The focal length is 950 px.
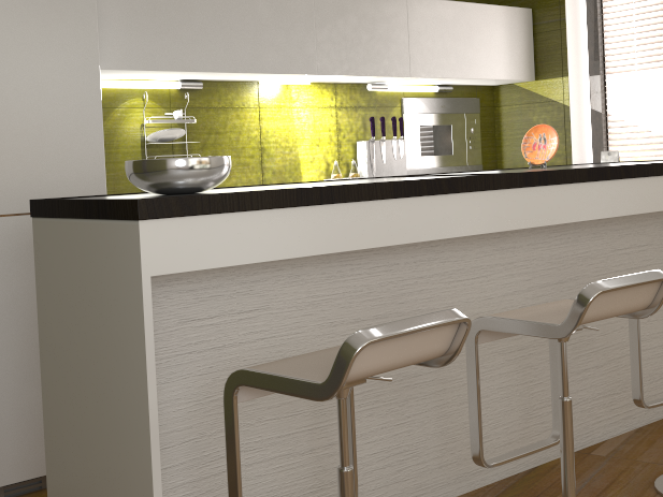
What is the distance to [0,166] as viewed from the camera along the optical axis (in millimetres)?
3471

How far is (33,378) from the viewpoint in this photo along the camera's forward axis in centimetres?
360

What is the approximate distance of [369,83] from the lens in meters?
5.26

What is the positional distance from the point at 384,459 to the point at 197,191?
113 cm

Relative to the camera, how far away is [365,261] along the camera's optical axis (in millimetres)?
3125

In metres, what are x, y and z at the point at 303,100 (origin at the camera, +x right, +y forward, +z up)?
(-0.15, 4.99, 0.78)

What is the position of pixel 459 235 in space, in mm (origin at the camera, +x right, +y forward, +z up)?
(414, 3109, 43)

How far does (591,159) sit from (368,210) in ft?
10.6

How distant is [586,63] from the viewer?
18.6 ft

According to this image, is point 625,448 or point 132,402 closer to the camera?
point 132,402

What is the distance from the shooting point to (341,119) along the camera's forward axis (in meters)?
5.16

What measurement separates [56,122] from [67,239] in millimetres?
1090

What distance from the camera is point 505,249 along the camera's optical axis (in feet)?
11.8

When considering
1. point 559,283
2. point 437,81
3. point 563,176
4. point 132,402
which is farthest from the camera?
point 437,81

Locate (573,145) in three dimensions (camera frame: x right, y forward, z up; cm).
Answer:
(141, 560, 61)

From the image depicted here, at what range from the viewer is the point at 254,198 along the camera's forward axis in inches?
101

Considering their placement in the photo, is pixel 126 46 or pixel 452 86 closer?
pixel 126 46

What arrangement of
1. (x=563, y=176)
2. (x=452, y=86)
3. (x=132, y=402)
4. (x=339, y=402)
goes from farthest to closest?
(x=452, y=86) → (x=563, y=176) → (x=132, y=402) → (x=339, y=402)

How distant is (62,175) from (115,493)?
149cm

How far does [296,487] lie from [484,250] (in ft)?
3.67

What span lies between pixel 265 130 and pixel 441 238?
6.53 feet

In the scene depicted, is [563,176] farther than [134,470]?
Yes

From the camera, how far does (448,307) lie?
3.39m
